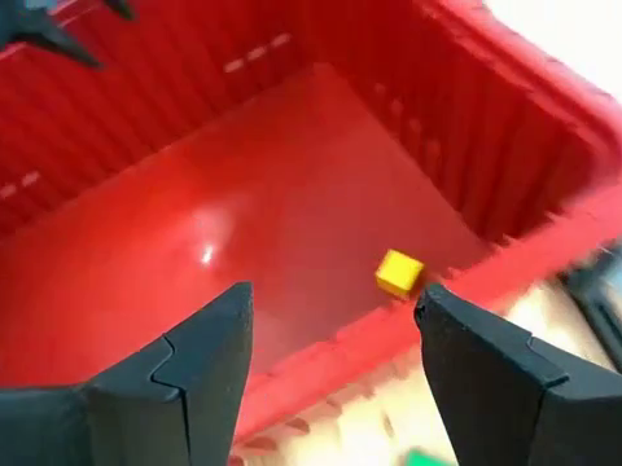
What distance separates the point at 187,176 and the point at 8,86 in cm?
18.4

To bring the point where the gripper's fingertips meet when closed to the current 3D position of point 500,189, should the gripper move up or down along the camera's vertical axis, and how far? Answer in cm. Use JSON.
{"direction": "up", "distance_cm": 5.0}

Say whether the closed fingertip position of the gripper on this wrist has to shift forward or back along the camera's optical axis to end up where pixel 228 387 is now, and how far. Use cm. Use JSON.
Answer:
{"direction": "back", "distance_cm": 3.0}

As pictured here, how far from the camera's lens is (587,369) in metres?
0.064

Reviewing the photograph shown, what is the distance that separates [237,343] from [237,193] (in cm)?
38.5

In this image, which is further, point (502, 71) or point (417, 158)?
point (417, 158)

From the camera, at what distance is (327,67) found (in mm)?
501

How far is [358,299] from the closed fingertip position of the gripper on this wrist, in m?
0.278

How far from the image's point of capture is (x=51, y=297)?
0.455 metres

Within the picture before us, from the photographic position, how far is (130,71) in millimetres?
421

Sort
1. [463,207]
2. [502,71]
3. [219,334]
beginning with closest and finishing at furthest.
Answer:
[219,334] < [502,71] < [463,207]

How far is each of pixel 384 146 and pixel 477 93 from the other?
166 millimetres

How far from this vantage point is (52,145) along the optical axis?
0.444m

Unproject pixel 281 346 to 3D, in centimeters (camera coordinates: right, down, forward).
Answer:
(-2.6, 10.2, 38.0)

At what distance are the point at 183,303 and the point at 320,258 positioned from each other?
0.474 ft

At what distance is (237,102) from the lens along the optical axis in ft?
1.658

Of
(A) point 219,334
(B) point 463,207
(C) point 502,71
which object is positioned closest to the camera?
(A) point 219,334

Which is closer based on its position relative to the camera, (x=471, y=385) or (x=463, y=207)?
(x=471, y=385)

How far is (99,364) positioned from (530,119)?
16.63 inches

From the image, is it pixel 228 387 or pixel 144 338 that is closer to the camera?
pixel 228 387

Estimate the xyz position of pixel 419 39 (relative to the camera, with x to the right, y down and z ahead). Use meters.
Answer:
(0.079, -0.142, 0.310)

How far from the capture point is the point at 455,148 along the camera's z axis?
34.0 cm

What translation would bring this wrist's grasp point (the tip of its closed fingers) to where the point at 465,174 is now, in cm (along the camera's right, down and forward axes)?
(11.8, -6.6, 23.7)

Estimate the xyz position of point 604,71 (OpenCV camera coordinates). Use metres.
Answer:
(0.312, -0.171, 0.448)

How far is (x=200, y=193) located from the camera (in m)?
0.469

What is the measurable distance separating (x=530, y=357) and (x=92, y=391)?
0.063 m

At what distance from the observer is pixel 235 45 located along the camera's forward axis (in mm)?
450
